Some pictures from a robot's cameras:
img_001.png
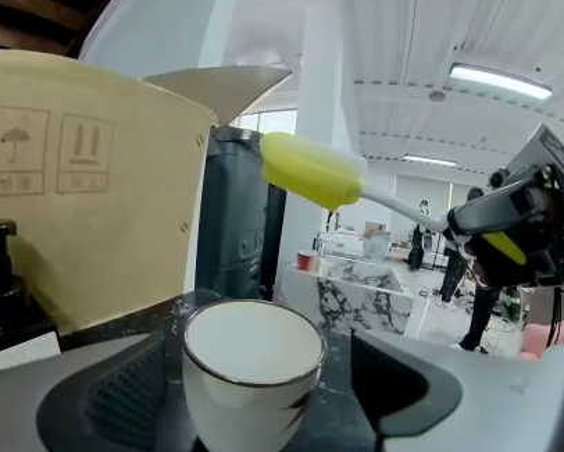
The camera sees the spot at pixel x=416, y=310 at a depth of 2.421 m.
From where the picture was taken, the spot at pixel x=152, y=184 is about 0.208 m away.
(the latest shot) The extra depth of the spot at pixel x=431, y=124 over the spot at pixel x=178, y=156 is 2.953 m.
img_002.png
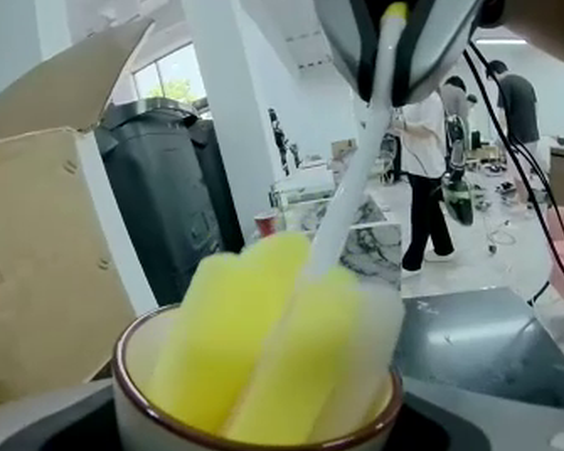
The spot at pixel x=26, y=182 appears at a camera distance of 0.165 m.
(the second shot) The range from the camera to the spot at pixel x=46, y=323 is 0.175 m.
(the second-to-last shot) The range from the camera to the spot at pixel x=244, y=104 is 0.314 m.
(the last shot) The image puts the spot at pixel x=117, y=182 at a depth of 0.690 m.
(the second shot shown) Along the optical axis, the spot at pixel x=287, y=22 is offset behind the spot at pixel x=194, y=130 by 1.872 m.
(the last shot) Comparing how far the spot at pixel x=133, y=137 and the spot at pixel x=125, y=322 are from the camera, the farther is the spot at pixel x=133, y=137.
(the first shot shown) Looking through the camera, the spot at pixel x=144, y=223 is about 0.214 m away.
